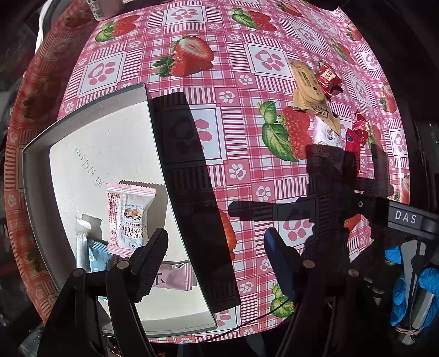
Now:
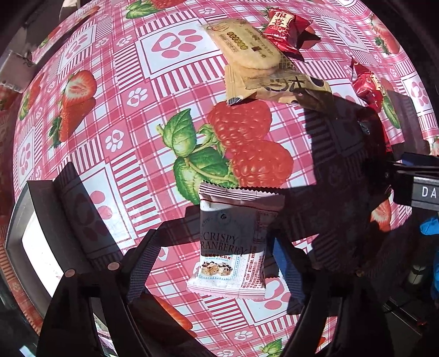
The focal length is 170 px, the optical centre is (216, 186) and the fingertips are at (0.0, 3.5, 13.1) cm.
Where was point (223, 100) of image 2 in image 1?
[291, 106]
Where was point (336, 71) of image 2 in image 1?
[345, 112]
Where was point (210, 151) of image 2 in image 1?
[281, 127]
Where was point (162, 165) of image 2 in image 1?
[256, 123]
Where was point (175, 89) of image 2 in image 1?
[268, 88]
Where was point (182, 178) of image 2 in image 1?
[266, 134]
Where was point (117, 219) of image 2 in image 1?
[214, 143]
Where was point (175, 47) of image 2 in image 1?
[269, 63]
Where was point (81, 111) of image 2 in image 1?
[198, 65]
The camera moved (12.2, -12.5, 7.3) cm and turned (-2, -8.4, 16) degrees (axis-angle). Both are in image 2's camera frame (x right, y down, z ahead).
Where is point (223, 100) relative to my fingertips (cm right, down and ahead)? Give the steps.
In image 1: (291, 106)
Lens distortion: too large to triangulate
Depth ≈ 12.0 cm
Right of the camera ≈ 0.6 cm
Down from the camera ≈ -6.6 cm
From the fingertips = (right, down, depth) - fingertips = (0.6, -6.6, 12.0) - (0.0, 3.5, 13.1) = (0.6, -10.1, -1.1) cm
Between the fingers? no
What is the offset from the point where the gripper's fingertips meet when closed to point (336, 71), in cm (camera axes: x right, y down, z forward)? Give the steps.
In image 1: (345, 112)
Lens distortion: too large to triangulate
Depth ≈ 11.7 cm
Right of the camera ≈ 13.1 cm
Down from the camera ≈ -12.5 cm
From the fingertips = (right, down, depth) - fingertips = (13.1, -12.5, 11.7) - (0.0, 3.5, 13.1) = (13.1, -16.0, -1.4) cm
Between the fingers? no
